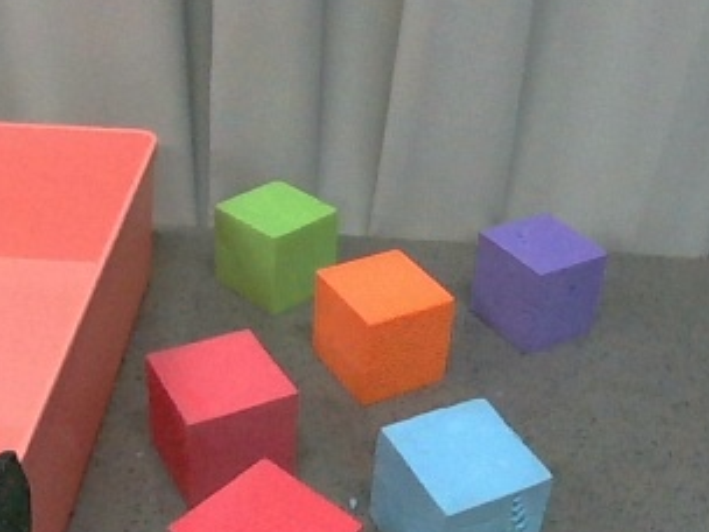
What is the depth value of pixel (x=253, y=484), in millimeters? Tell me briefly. Pixel (x=253, y=484) sits 402 millimeters from the camera.
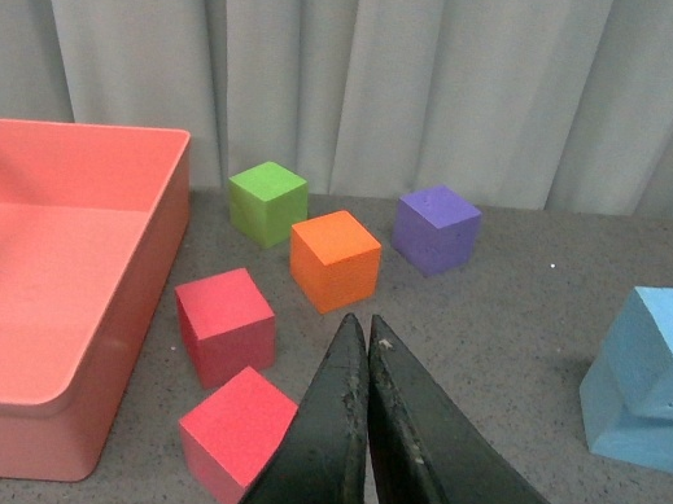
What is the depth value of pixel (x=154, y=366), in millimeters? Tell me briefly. Pixel (x=154, y=366) sits 410 millimeters from the camera.
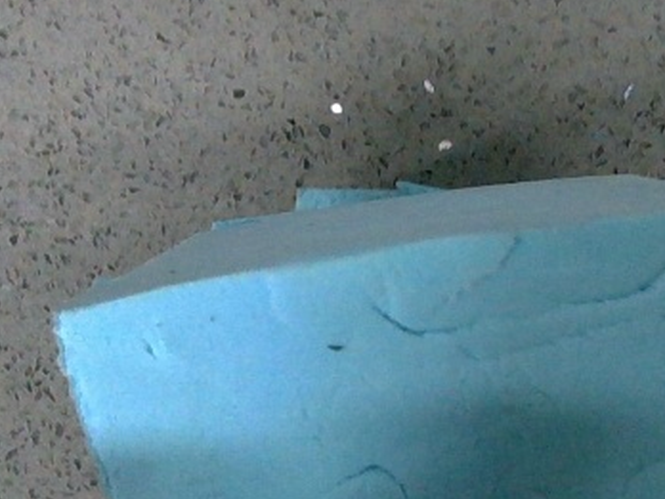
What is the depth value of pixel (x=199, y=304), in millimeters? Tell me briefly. Pixel (x=199, y=304) sits 61 millimeters from the camera.
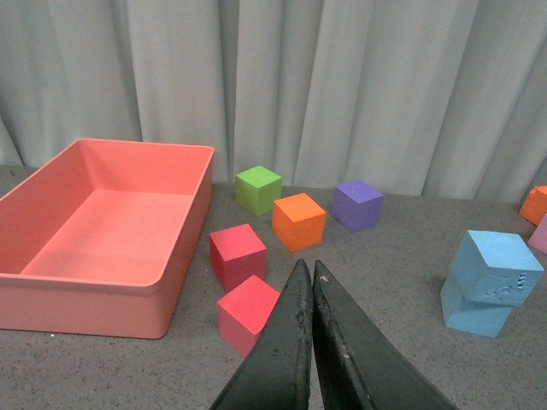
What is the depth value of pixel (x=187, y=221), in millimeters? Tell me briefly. Pixel (x=187, y=221) sits 438 millimeters from the camera.
